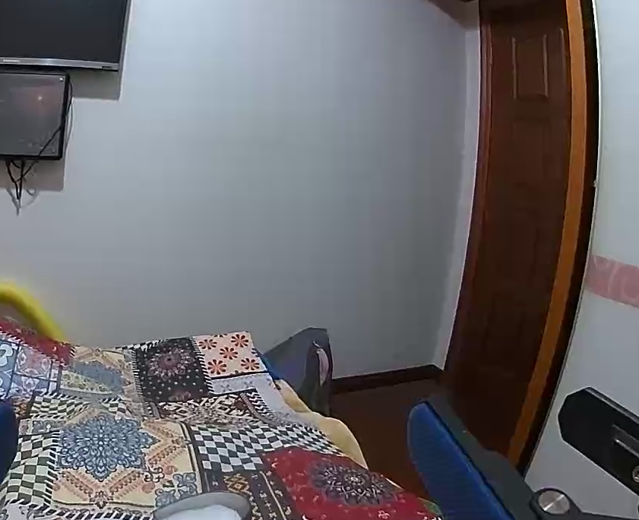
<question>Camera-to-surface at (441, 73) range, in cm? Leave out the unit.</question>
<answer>212</answer>
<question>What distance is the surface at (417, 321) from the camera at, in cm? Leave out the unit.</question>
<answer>231</answer>
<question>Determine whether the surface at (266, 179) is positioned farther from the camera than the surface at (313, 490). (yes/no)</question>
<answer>yes</answer>
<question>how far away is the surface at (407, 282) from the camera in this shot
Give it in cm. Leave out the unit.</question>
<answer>221</answer>
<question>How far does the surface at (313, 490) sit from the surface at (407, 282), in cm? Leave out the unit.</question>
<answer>177</answer>
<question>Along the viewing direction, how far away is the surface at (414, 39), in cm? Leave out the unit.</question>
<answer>200</answer>
